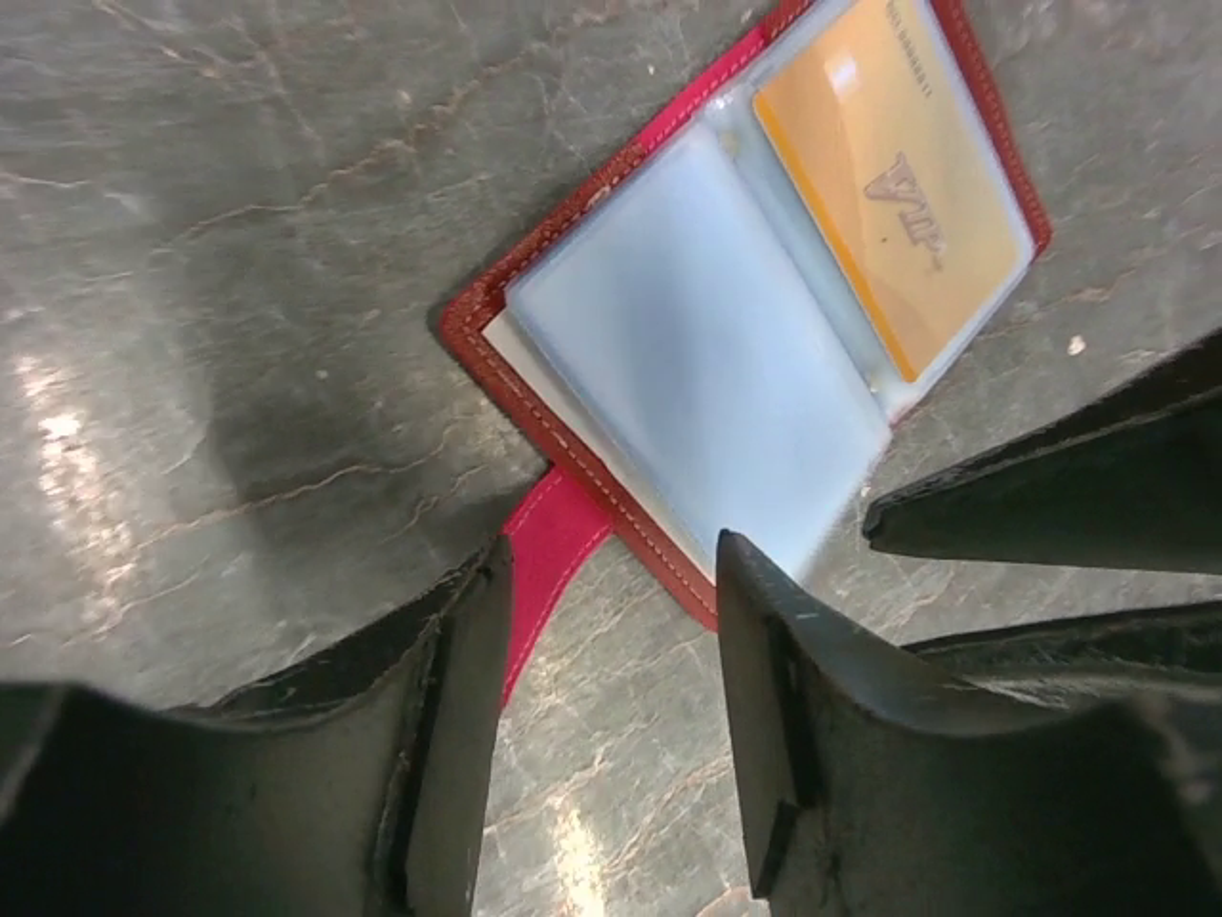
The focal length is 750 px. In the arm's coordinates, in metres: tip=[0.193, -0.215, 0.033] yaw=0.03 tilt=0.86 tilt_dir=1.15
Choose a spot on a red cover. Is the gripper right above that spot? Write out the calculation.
Red cover: pixel (464, 319)
Spot straight below the gripper: (569, 538)
Gap right in the image ≈ -0.024 m
Gap up in the image ≈ 0.048 m
Image right, in the arm's axes = (cos(yaw), sin(yaw)) = (cos(0.03), sin(0.03)) = (1.000, 0.030)
Image up, in the arm's axes = (-sin(yaw), cos(yaw)) = (-0.030, 1.000)
Move = gap right · image right + gap up · image up = -0.024 · (1.000, 0.030) + 0.048 · (-0.030, 1.000) = (-0.025, 0.047) m
Target = tip + move = (0.193, -0.215) + (-0.025, 0.047) = (0.168, -0.168) m
Length of the move = √((-0.025)² + 0.047²) = 0.053 m
Lined up (within 0.02 m)? 0.053 ≥ 0.02, so no
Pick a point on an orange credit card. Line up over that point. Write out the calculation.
Orange credit card: pixel (871, 125)
Spot straight below the gripper: (569, 538)
Gap right in the image ≈ 0.075 m
Gap up in the image ≈ 0.096 m
Image right, in the arm's axes = (cos(yaw), sin(yaw)) = (cos(0.03), sin(0.03)) = (1.000, 0.030)
Image up, in the arm's axes = (-sin(yaw), cos(yaw)) = (-0.030, 1.000)
Move = gap right · image right + gap up · image up = 0.075 · (1.000, 0.030) + 0.096 · (-0.030, 1.000) = (0.072, 0.098) m
Target = tip + move = (0.193, -0.215) + (0.072, 0.098) = (0.265, -0.117) m
Length of the move = √(0.072² + 0.098²) = 0.122 m
Lined up before the move (within 0.02 m)? 0.122 ≥ 0.02, so no
